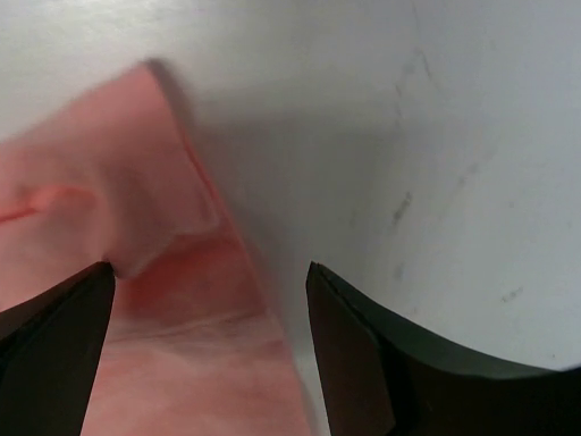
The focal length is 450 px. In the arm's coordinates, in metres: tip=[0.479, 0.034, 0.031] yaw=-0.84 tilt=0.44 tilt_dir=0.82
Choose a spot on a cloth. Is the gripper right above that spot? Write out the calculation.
Cloth: at (196, 407)
Spot straight below the gripper: (213, 250)
Offset right in the image ~ -0.008 m
Offset up in the image ~ -0.079 m
Image right, in the arm's axes = (cos(yaw), sin(yaw)) = (cos(-0.84), sin(-0.84)) = (0.667, -0.745)
Image up, in the arm's axes = (-sin(yaw), cos(yaw)) = (0.745, 0.667)
Move = offset right * image right + offset up * image up = -0.008 * (0.667, -0.745) + (-0.079) * (0.745, 0.667) = (-0.064, -0.047) m
Goal = tip + move = (0.479, 0.034) + (-0.064, -0.047) = (0.415, -0.013) m
Length of the move = sqrt((-0.064)**2 + (-0.047)**2) = 0.079 m
Lined up (within 0.02 m)? 0.079 >= 0.02, so no
